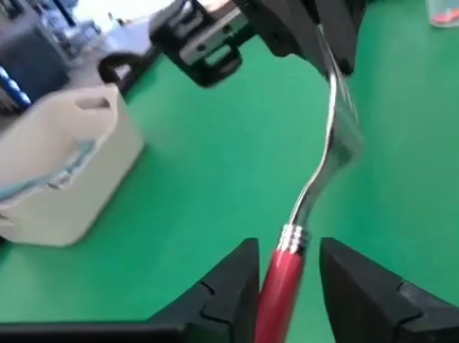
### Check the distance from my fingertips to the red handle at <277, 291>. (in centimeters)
1.5

